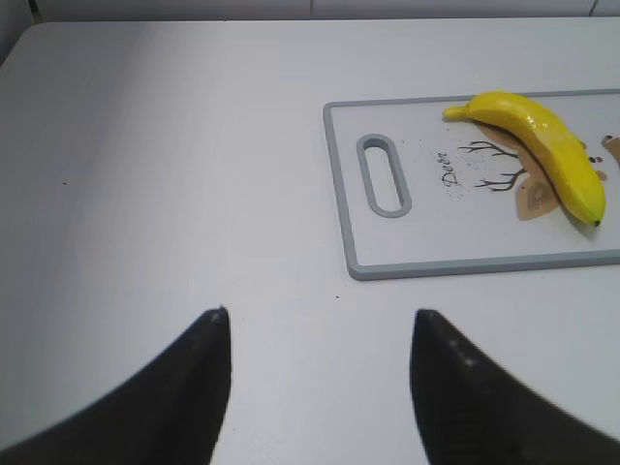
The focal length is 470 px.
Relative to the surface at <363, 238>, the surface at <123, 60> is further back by 18 cm.
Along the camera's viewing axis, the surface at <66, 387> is 33 cm out.
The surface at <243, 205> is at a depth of 44 cm.
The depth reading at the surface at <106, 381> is 34 cm.
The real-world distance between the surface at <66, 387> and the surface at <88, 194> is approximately 18 cm.
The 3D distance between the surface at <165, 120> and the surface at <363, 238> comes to 26 cm.
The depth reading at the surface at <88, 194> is 45 cm.
